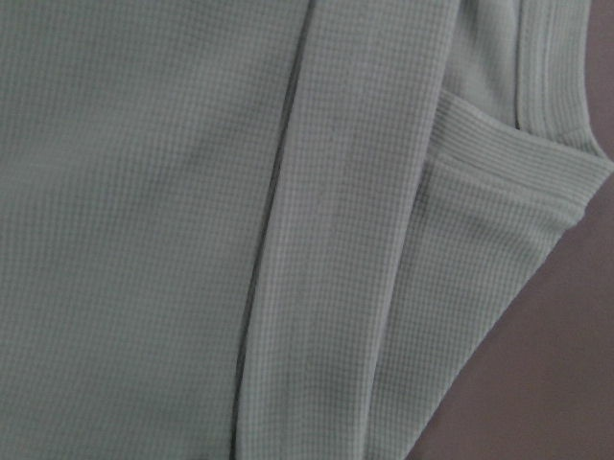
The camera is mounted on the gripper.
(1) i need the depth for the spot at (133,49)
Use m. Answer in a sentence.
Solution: The picture puts the spot at (133,49) at a depth of 0.129 m.
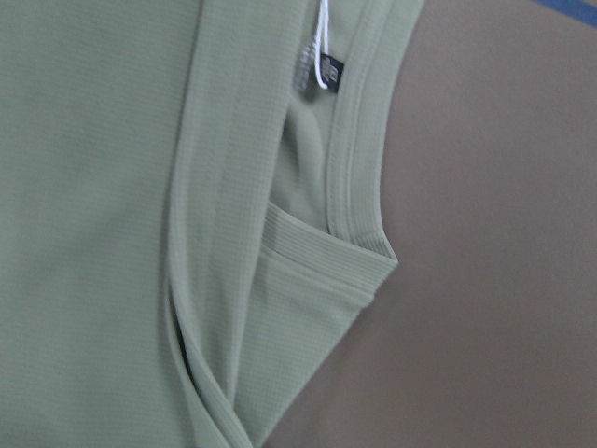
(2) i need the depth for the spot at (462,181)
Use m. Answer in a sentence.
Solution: The picture puts the spot at (462,181) at a depth of 0.216 m.
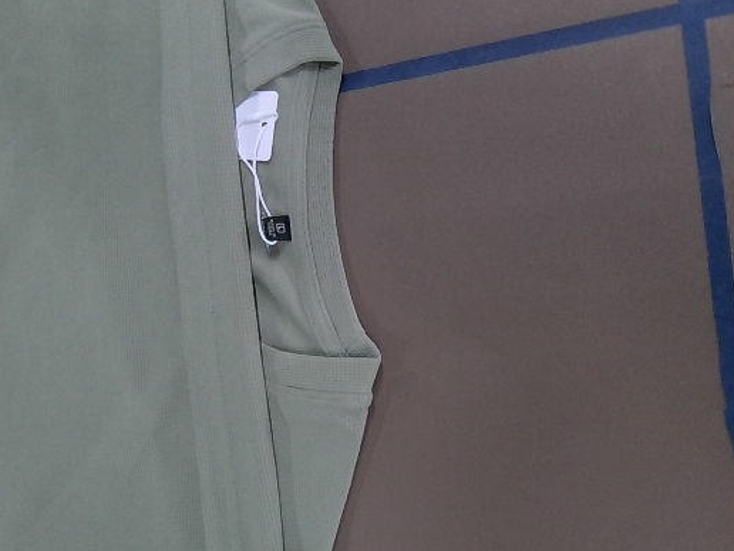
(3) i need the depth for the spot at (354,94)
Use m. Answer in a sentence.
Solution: The picture puts the spot at (354,94) at a depth of 0.355 m.
